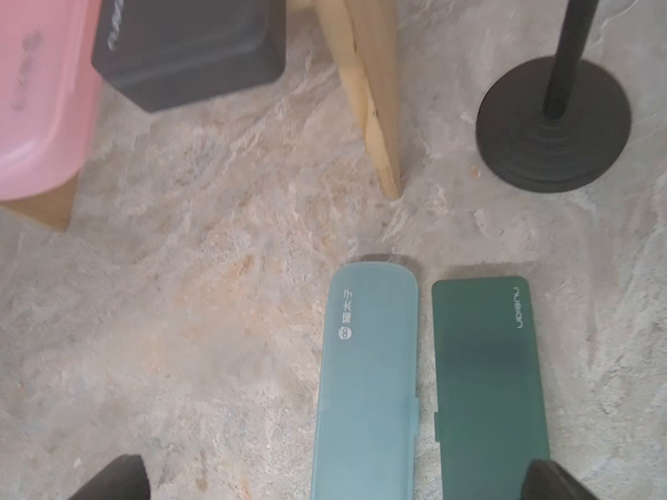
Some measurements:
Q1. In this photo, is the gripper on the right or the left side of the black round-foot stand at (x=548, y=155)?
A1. Left.

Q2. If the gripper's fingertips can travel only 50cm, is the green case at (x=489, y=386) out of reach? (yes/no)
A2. No.

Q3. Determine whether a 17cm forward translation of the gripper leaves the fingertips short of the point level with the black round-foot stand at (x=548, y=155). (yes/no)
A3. Yes.

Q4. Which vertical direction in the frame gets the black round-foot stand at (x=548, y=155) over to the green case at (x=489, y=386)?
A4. Down.

